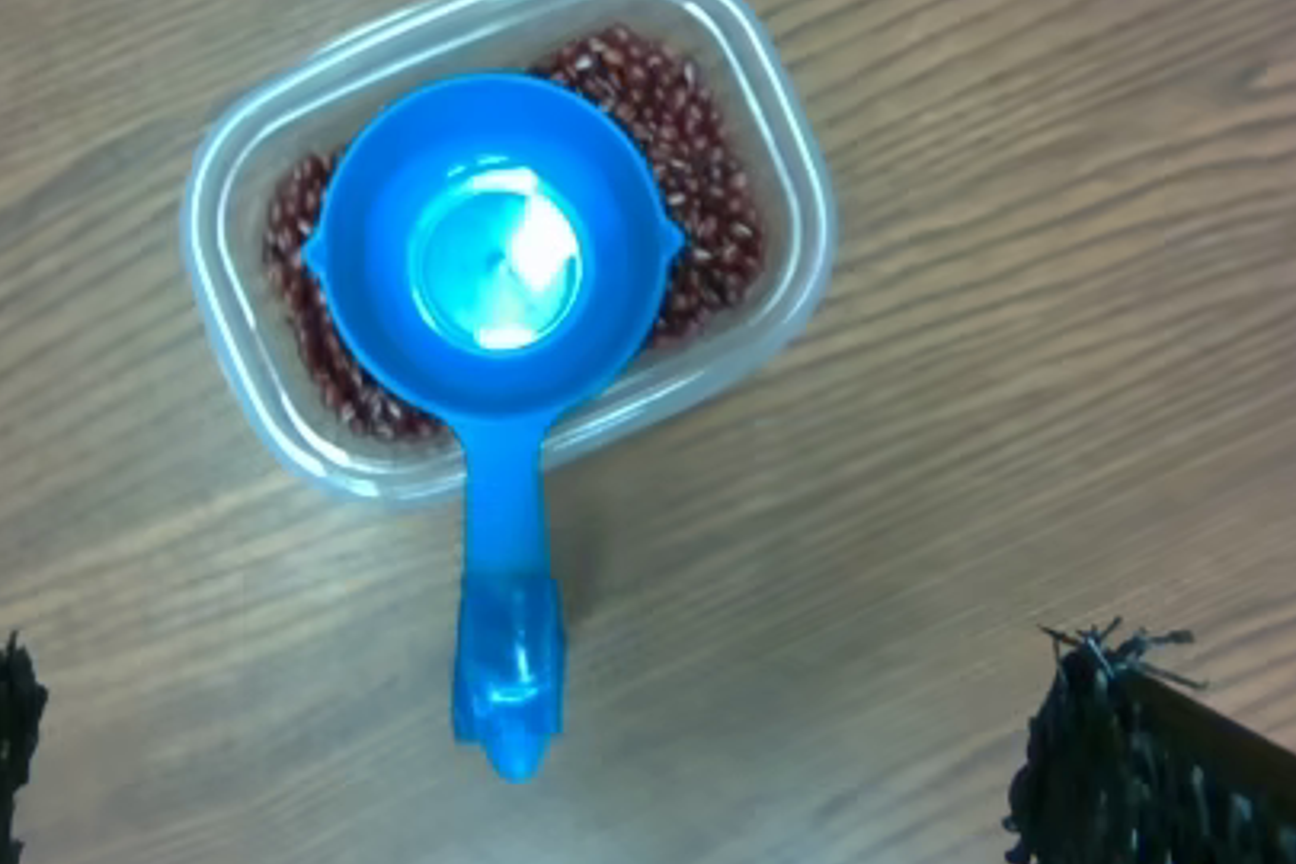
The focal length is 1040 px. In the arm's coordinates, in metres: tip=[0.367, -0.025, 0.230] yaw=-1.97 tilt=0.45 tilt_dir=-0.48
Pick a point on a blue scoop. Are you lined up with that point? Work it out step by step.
Blue scoop: pixel (497, 241)
Where the gripper would land: (518, 487)
Gap right in the image ≈ -0.007 m
Gap up in the image ≈ 0.065 m
Image right, in the arm's axes = (cos(yaw), sin(yaw)) = (cos(-1.97), sin(-1.97)) = (-0.389, -0.921)
Image up, in the arm's axes = (-sin(yaw), cos(yaw)) = (0.921, -0.389)
Move = gap right × image right + gap up × image up = -0.007 × (-0.389, -0.921) + 0.065 × (0.921, -0.389) = (0.063, -0.019) m
Target = tip + move = (0.367, -0.025) + (0.063, -0.019) = (0.430, -0.044) m
Length of the move = √(0.063² + (-0.019)²) = 0.066 m
Lined up (within 0.02 m)? 0.066 ≥ 0.02, so no
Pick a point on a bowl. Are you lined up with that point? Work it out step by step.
Bowl: pixel (481, 30)
Where the gripper would land: (518, 487)
Gap right in the image ≈ -0.011 m
Gap up in the image ≈ 0.115 m
Image right, in the arm's axes = (cos(yaw), sin(yaw)) = (cos(-1.97), sin(-1.97)) = (-0.389, -0.921)
Image up, in the arm's axes = (-sin(yaw), cos(yaw)) = (0.921, -0.389)
Move = gap right × image right + gap up × image up = -0.011 × (-0.389, -0.921) + 0.115 × (0.921, -0.389) = (0.110, -0.035) m
Target = tip + move = (0.367, -0.025) + (0.110, -0.035) = (0.477, -0.060) m
Length of the move = √(0.110² + (-0.035)²) = 0.115 m
Lined up (within 0.02 m)? 0.115 ≥ 0.02, so no
